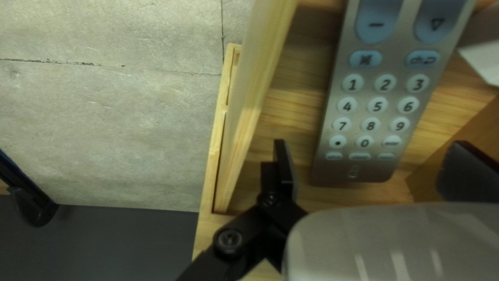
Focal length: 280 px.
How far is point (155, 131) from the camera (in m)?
0.331
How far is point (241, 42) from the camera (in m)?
0.238
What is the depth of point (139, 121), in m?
0.319
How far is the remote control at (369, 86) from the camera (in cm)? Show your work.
Actual size: about 4.9 cm
Edges: (331, 78), (428, 99)
Apparent size = sqrt((428 - 331)^2 + (99 - 78)^2) = 99 px
Distance = focal length * actual size / apparent size = 280 * 4.9 / 99 = 13.9 cm
